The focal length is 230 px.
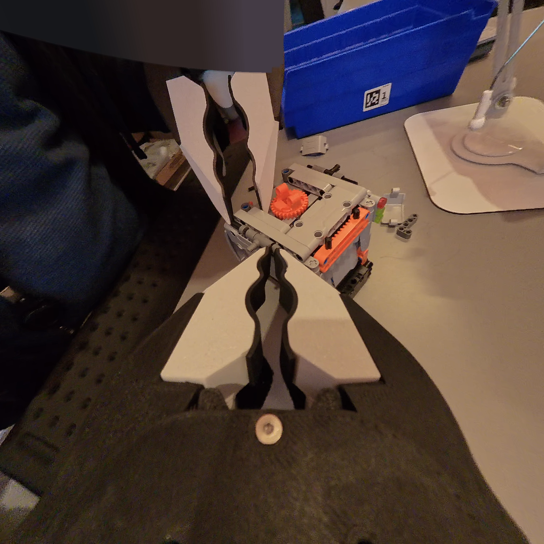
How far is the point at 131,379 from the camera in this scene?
63 mm

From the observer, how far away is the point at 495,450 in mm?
150

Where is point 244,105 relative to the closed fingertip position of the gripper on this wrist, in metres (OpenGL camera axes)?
(-0.019, 0.098, -0.002)

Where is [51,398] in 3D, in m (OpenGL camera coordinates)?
(-0.215, -0.123, -0.222)

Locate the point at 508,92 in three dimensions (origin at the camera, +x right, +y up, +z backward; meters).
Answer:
(0.309, 0.235, -0.299)

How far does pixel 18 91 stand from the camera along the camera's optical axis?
189mm

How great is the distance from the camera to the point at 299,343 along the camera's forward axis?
2.89 inches

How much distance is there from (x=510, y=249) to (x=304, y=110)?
1.099 ft

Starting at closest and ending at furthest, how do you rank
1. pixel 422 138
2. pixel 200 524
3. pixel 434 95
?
pixel 200 524 → pixel 422 138 → pixel 434 95

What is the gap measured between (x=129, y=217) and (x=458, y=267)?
386 mm

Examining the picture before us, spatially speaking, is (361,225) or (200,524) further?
(361,225)

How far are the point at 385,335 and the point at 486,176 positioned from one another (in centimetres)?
31.7

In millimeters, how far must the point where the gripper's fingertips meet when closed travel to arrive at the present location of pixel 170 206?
270

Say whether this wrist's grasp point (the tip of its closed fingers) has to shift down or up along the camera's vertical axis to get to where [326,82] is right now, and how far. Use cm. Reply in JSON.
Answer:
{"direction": "up", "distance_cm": 26.8}

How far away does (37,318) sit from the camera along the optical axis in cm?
21.2

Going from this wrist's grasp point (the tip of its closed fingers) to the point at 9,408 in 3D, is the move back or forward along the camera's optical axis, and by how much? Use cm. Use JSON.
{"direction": "forward", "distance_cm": 7.1}

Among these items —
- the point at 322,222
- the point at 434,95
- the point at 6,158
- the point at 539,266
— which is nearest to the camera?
the point at 322,222

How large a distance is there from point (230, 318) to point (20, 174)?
231 millimetres

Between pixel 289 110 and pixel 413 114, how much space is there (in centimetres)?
20.5

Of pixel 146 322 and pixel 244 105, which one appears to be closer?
pixel 244 105

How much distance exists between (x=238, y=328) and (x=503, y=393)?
0.687ft

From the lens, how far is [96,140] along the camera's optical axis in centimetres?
25.9

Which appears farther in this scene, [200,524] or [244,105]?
[244,105]

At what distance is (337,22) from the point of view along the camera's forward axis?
1.422 feet

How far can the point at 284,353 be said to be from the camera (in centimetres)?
20.4

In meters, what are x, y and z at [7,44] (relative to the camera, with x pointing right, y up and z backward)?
(-0.211, 0.182, -0.182)

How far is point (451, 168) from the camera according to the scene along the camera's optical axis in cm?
28.8
